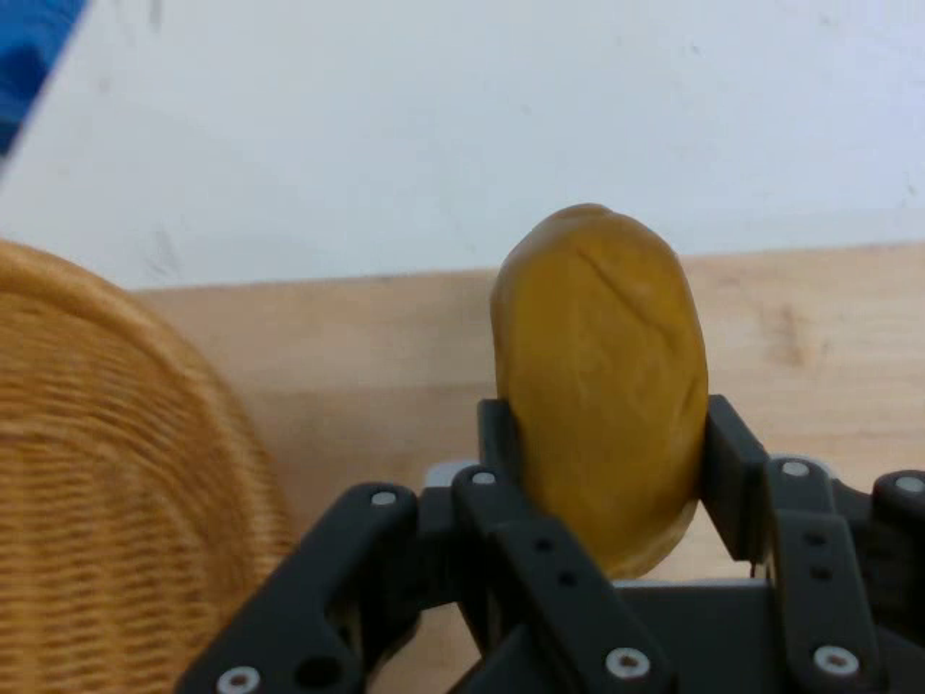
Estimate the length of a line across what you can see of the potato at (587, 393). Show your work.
Physical size ≈ 4.2 cm
Edge pixels: (509, 403), (707, 378)
Apparent size = sqrt((707 - 509)^2 + (403 - 378)^2) = 200 px
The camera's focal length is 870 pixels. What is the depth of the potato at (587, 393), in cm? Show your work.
Distance from the camera = focal length * physical size / apparent size = 870 * 4.2 / 200 = 18.3 cm
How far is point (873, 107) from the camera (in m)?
0.346
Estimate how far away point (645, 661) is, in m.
0.093
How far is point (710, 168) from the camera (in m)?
0.345
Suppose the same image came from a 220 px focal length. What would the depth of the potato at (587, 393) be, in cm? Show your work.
Distance from the camera = focal length * physical size / apparent size = 220 * 4.2 / 200 = 4.6 cm
